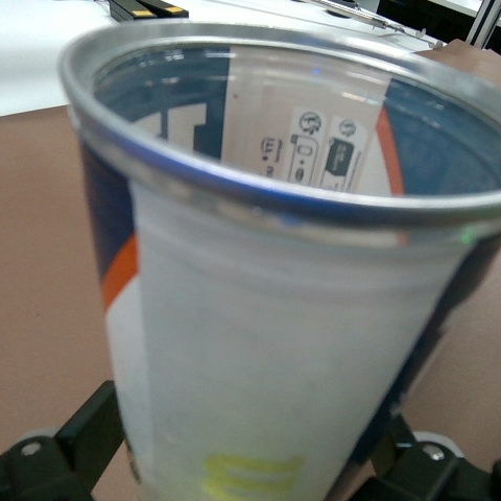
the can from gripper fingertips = 12.6 cm
